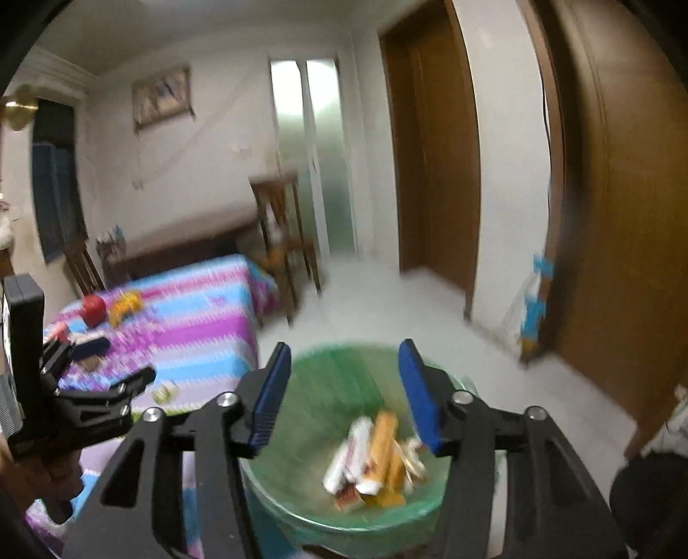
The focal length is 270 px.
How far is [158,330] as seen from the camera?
38.7 centimetres

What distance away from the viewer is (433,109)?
142.2 centimetres

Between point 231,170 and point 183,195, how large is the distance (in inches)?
18.45

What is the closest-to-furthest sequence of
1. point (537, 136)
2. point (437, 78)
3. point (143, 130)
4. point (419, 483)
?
point (419, 483) → point (537, 136) → point (437, 78) → point (143, 130)

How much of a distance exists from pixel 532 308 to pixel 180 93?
2.853 meters

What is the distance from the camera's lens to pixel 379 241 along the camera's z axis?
2409mm

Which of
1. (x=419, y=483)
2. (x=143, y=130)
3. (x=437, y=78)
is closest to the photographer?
(x=419, y=483)

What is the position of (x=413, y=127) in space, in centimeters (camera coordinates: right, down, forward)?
(49.6, -116.4, 165.3)

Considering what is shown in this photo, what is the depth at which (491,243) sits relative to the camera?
112.2cm

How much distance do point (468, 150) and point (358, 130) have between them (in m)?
1.202

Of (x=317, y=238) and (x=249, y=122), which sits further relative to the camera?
(x=317, y=238)

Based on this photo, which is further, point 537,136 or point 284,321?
point 284,321

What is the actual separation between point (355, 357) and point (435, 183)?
1.711m

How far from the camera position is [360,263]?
2412mm

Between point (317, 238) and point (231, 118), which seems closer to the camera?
point (231, 118)

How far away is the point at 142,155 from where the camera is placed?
1.568 metres

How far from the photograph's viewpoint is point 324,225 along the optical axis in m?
2.445

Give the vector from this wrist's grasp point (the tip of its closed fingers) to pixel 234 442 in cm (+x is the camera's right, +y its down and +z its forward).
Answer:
(-3.2, 0.8, -7.0)

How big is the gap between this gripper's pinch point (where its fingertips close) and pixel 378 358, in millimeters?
202

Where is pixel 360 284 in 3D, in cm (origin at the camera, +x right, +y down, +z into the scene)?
(11.2, -0.3, 201.8)

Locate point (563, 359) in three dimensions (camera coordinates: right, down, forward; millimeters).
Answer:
(1094, 376, 944)

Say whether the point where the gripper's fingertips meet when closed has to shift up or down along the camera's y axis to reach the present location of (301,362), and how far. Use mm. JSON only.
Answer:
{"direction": "down", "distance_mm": 59}

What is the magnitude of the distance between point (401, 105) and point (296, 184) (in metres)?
1.046

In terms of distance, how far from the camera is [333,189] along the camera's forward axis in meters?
2.339

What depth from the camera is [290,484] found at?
0.211 metres

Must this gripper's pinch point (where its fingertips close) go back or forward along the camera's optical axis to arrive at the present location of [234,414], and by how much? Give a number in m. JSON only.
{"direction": "back", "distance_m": 0.060}

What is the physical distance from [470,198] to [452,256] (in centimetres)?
45.1
